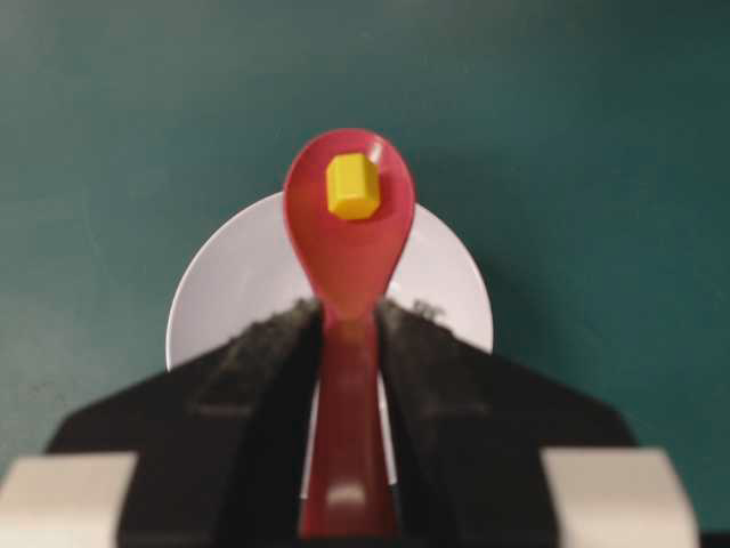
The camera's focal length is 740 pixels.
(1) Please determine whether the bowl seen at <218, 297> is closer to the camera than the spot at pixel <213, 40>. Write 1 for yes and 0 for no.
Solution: 1
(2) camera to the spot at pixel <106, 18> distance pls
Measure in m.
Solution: It's 0.48 m away.
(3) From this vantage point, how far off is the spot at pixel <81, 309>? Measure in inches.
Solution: Depth: 16 in.
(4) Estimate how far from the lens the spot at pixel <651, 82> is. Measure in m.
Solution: Depth: 0.43 m.
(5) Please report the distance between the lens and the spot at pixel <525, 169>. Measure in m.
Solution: I'd estimate 0.42 m.
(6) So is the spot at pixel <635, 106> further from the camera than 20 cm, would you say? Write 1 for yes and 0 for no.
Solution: 1
